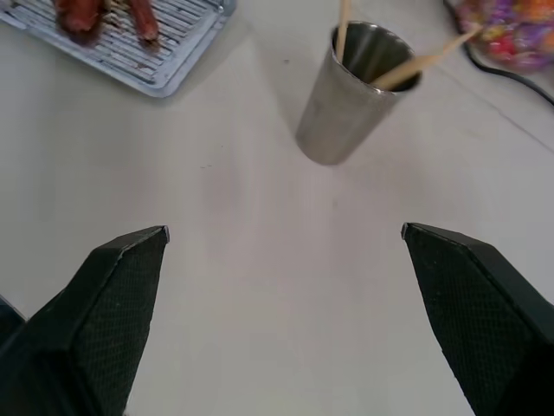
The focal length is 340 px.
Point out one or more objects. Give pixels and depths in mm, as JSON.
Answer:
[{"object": "cup", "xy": [349, 96], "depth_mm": 215}]

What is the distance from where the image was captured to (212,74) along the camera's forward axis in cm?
28.6

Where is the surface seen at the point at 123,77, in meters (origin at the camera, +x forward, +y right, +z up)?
(0.258, -0.113, 0.099)

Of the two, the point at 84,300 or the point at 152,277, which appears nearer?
the point at 84,300

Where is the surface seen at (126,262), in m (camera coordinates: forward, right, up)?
(0.074, -0.032, -0.012)

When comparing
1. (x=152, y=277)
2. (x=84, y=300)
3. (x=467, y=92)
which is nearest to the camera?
(x=84, y=300)

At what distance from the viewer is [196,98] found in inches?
10.62

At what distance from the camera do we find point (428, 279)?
8.9cm

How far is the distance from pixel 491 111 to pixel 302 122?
9.57 inches

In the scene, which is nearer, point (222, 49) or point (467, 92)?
point (222, 49)

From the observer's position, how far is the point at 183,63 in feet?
0.919

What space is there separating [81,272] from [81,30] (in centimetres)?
27.8

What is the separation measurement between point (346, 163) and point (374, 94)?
0.259ft

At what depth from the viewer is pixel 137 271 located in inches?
3.10

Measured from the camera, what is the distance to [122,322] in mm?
70

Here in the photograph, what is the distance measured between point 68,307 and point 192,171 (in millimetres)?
186

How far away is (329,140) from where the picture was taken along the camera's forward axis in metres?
0.255

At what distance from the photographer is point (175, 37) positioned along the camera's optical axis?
0.293 m
